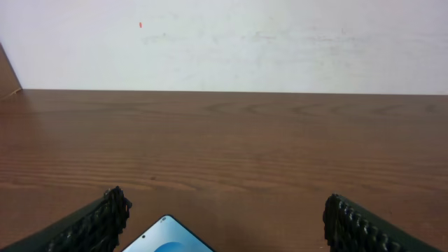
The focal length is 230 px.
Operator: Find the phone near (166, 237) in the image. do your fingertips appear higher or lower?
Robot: Higher.
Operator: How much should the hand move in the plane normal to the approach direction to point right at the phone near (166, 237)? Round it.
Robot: 6 cm to the left and 15 cm down.
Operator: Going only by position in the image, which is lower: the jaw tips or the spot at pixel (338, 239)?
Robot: The spot at pixel (338, 239).
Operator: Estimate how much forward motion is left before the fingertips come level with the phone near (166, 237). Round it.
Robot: Roughly 10 cm.
